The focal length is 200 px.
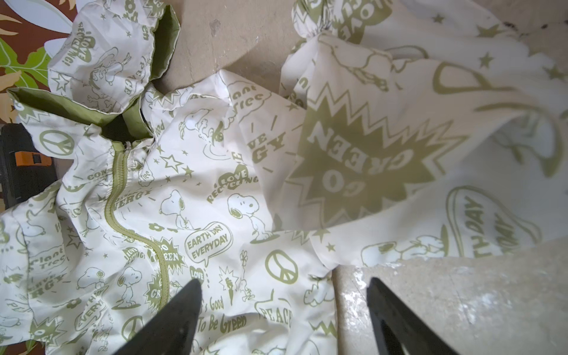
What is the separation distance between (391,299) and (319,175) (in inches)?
2.12

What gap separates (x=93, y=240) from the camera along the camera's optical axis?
10.73 inches

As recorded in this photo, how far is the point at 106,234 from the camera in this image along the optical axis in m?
0.265

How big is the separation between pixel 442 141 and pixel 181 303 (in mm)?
111

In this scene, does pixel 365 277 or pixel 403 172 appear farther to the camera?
pixel 365 277

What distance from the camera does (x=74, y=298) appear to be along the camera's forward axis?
286 mm

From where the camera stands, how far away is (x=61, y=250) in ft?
0.868

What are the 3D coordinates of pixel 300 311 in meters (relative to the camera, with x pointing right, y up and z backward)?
(0.014, -0.096, -0.152)

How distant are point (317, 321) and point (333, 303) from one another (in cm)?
1.7

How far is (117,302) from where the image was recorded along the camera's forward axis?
11.11 inches

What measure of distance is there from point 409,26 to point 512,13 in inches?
2.29

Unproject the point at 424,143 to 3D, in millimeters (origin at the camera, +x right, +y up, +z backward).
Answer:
(52, 11, -73)

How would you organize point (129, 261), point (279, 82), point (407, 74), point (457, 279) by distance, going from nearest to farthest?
1. point (407, 74)
2. point (457, 279)
3. point (279, 82)
4. point (129, 261)

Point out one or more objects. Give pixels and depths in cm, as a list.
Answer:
- slider (127, 144): 25.5 cm

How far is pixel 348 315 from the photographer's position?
0.525ft

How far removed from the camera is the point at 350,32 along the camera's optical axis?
0.126m

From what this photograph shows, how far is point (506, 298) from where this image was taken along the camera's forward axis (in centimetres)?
11.7

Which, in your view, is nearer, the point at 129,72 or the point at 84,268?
the point at 129,72
